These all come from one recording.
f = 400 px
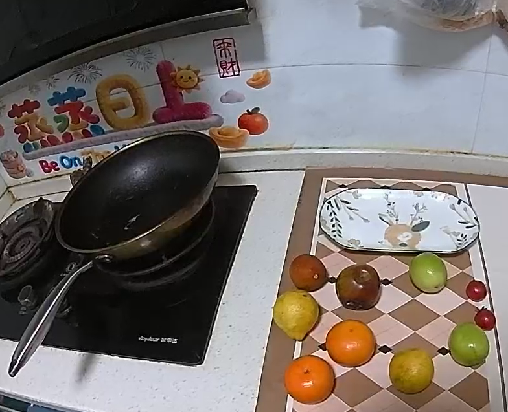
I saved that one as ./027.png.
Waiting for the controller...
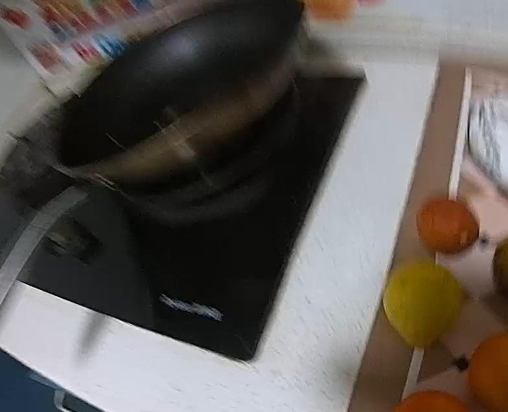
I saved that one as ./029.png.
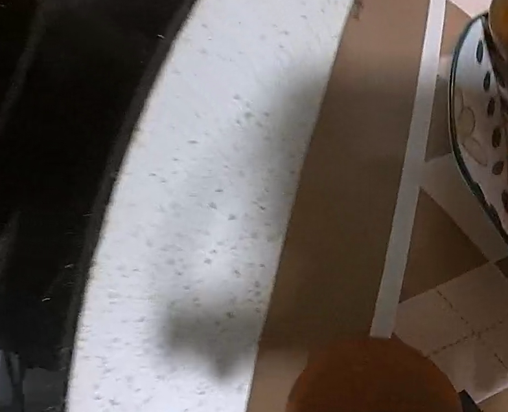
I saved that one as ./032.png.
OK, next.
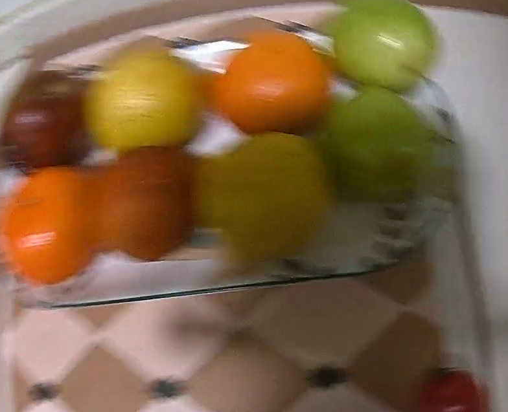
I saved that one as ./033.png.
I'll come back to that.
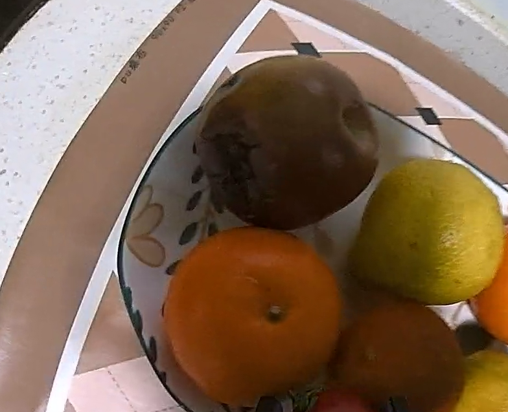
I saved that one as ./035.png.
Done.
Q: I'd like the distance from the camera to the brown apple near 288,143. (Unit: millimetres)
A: 123 millimeters
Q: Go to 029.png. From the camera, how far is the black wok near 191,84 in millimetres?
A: 515 millimeters
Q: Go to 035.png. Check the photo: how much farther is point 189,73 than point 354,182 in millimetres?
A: 69 millimeters
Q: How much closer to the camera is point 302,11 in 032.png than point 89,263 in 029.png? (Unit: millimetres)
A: 285 millimeters
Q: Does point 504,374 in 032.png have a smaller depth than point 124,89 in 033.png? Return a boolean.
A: True
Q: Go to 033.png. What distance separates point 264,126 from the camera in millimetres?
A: 195 millimeters
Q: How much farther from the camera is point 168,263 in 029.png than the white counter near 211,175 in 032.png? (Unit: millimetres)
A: 250 millimeters
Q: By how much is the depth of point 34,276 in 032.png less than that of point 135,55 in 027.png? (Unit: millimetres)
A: 569 millimeters
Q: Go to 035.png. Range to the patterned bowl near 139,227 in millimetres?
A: 148 millimeters
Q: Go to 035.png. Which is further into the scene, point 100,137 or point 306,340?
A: Point 100,137
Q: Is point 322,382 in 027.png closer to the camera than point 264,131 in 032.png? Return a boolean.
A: False
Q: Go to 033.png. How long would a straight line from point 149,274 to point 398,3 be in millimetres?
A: 184 millimeters
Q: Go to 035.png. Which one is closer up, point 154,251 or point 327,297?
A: Point 327,297
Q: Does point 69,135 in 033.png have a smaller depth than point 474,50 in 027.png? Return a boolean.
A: True
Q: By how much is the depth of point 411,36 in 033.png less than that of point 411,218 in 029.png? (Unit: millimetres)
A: 194 millimeters
